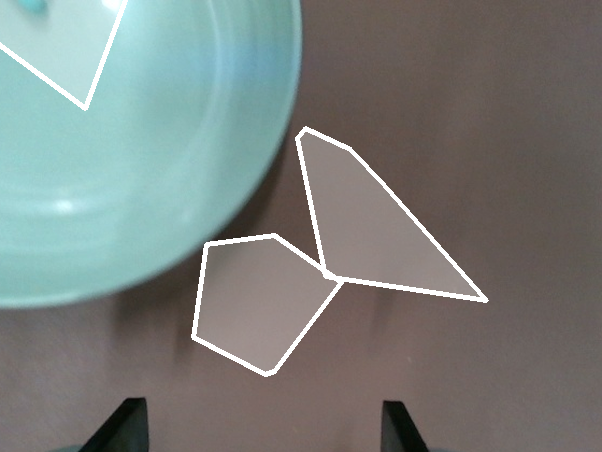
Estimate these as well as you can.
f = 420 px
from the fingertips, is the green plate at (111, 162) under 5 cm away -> No
